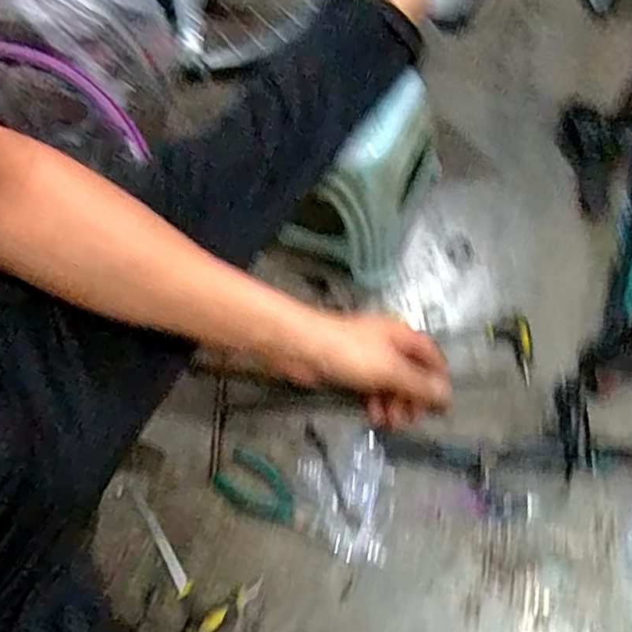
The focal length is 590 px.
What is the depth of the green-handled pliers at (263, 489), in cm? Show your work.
Opposite edges: (218, 466), (304, 527)
Physical size across the view ≈ 13.3 cm
Size in the image = √((304 − 218)² + (527 − 466)²) = 105 px
Distance from the camera = focal length × physical size ÷ size in the image = 590 × 13.3 ÷ 105 = 74.7 cm
